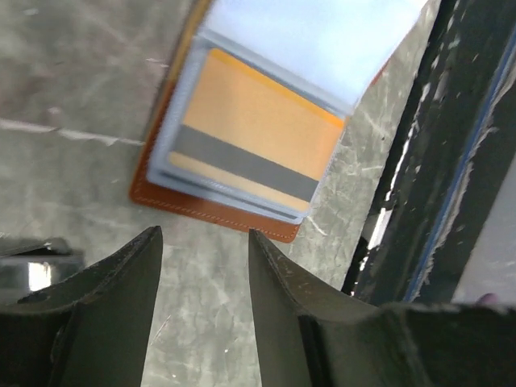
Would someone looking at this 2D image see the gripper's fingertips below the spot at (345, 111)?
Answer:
yes
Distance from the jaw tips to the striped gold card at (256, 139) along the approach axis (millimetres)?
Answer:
about 48 mm
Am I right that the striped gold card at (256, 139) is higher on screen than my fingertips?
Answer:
yes
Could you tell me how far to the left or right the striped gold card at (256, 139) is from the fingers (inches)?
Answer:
right by 0.9 in
